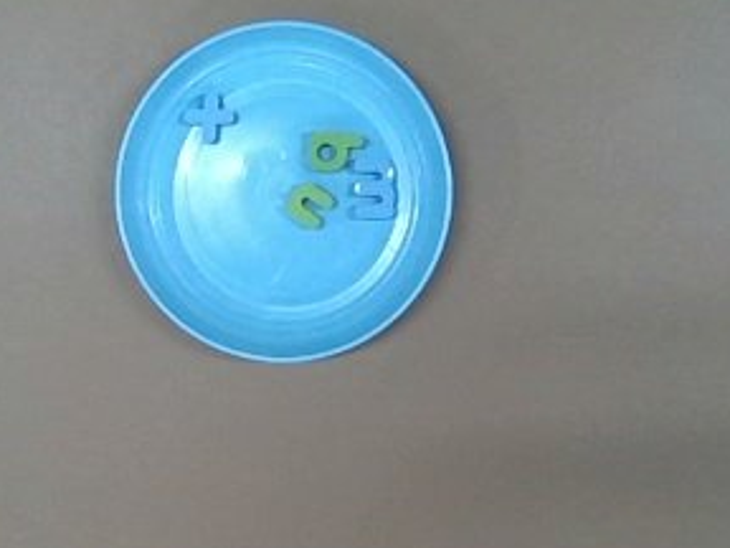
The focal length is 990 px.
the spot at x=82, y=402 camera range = 612 millimetres
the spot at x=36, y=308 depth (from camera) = 606 millimetres
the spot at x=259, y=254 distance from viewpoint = 603 millimetres
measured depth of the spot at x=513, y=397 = 622 millimetres
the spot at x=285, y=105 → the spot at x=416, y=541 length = 286 millimetres
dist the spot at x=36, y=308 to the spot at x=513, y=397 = 305 millimetres
